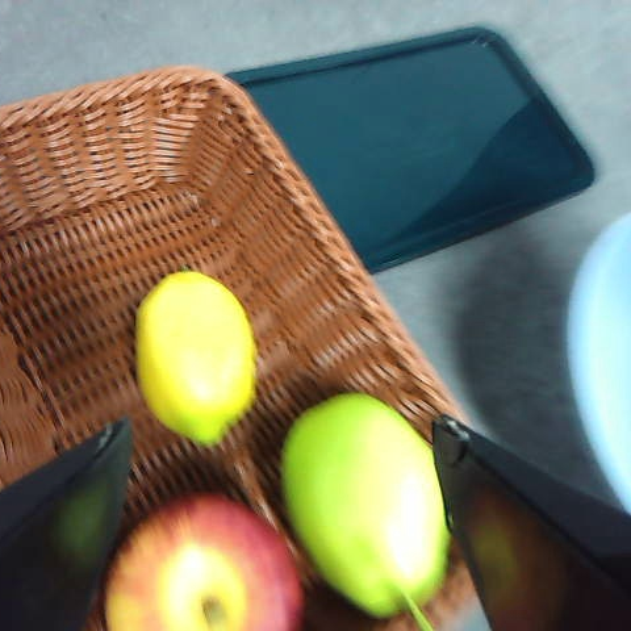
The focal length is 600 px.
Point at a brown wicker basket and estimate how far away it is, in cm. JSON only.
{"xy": [51, 171], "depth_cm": 31.4}
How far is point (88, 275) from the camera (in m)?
0.32
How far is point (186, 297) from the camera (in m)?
0.27
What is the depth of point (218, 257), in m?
0.34
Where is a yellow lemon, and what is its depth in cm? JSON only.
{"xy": [196, 352], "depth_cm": 26.3}
